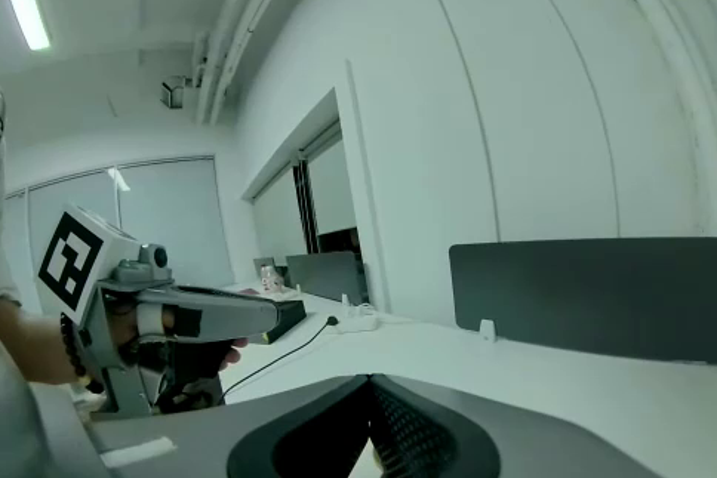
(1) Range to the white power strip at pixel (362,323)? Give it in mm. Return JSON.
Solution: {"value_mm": 744}
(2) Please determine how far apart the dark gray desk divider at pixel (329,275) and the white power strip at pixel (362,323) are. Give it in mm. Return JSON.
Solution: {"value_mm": 410}
